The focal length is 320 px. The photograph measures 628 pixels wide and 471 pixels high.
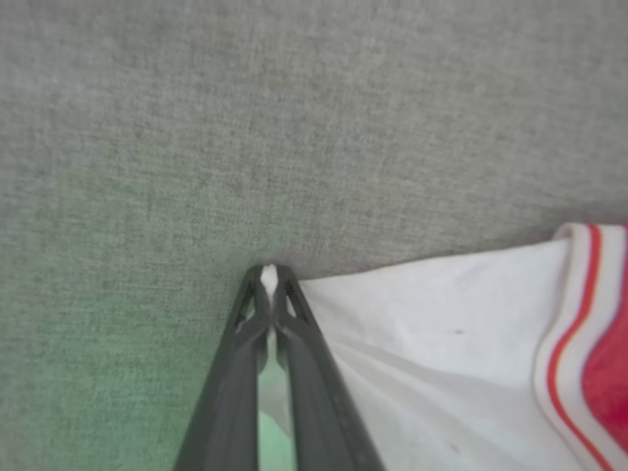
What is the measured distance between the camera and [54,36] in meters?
0.069

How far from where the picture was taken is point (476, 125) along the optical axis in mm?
95

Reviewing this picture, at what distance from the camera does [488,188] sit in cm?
9.9

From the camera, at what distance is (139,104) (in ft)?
0.249

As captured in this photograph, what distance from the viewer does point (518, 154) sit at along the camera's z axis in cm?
9.9

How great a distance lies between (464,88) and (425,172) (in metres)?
0.025

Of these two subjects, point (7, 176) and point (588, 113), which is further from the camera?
point (588, 113)

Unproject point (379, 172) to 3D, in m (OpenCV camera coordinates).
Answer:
(0.018, -0.018, 0.091)

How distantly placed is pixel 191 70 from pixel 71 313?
2.87 inches

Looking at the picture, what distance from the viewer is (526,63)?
95mm

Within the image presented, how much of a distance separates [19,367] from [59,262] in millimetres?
35

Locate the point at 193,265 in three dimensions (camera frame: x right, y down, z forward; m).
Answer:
(-0.033, 0.008, 0.085)

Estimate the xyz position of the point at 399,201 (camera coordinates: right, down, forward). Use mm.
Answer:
(24, -10, 94)

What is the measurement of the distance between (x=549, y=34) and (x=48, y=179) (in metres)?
0.143

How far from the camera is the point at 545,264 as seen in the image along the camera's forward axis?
10.1 centimetres

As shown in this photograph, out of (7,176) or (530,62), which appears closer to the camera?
(7,176)

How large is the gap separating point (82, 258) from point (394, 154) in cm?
8.9

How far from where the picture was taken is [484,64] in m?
0.093

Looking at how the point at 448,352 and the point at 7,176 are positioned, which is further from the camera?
the point at 448,352

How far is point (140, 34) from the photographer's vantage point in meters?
0.074

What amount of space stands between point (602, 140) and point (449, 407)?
9.3 centimetres
